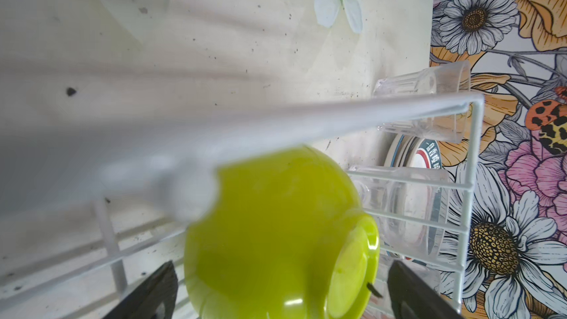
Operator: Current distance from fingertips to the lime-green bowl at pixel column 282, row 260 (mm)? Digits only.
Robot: 12
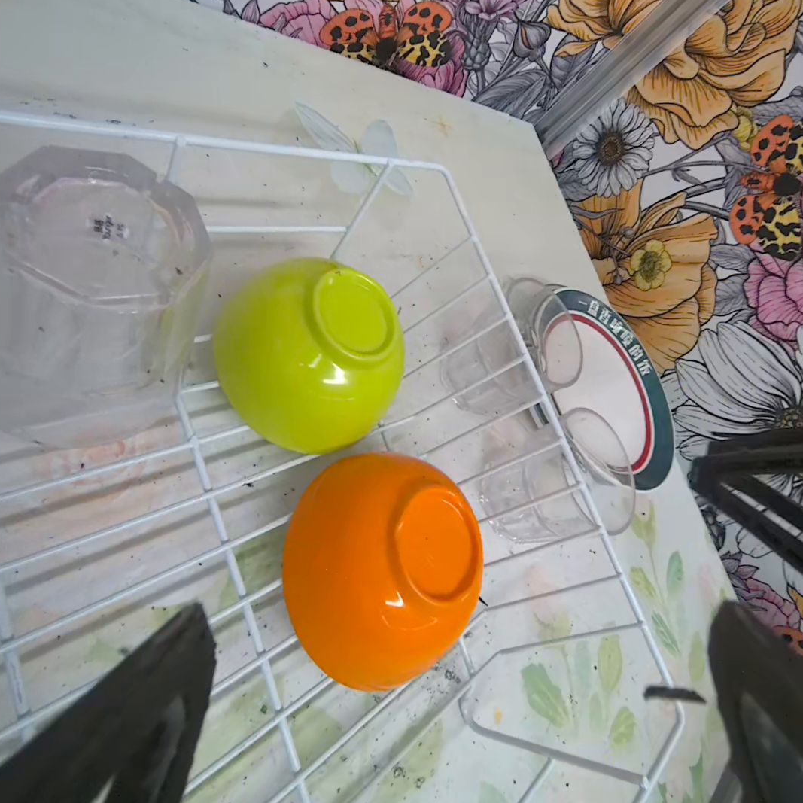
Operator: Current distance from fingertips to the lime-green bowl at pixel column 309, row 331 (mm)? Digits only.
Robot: 189
